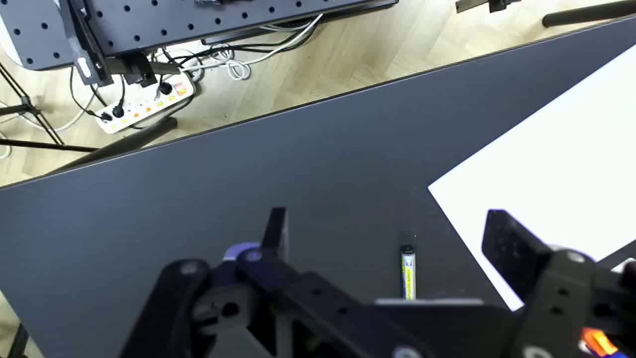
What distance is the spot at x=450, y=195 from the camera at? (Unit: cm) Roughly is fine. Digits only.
50
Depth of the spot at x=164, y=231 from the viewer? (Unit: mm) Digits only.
496
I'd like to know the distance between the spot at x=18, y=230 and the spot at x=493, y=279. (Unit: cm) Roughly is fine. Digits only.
67
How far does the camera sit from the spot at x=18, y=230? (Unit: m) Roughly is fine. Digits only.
0.49
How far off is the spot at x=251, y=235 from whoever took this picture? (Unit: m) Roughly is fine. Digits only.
0.50
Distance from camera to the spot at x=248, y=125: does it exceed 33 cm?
Yep
